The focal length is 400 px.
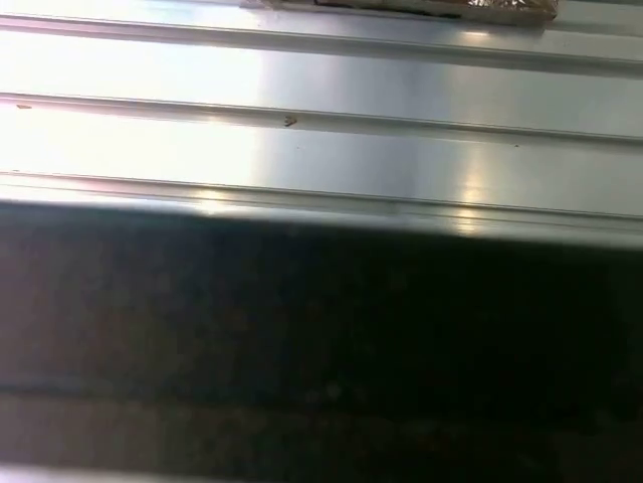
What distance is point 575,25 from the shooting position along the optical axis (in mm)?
199

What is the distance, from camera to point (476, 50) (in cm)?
19.9

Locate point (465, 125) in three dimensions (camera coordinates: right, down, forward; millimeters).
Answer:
(72, -59, 196)

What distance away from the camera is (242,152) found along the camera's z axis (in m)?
0.194

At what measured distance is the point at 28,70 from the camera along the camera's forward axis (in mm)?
195

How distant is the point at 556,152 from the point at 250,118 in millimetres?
152

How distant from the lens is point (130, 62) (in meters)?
0.197

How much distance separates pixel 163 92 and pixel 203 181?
0.165ft

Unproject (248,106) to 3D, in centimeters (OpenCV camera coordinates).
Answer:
(-3.5, -6.9, 19.7)

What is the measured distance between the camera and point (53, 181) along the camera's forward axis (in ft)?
0.622

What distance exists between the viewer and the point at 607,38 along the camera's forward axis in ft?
0.650

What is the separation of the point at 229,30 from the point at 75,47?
0.253 ft

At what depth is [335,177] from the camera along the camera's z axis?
0.634ft

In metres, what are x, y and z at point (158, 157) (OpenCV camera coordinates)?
(-0.078, -0.043, 0.193)

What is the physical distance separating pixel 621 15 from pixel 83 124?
0.895ft

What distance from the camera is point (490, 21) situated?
0.653ft

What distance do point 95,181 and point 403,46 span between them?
0.542 ft

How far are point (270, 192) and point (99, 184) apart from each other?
8.2 centimetres
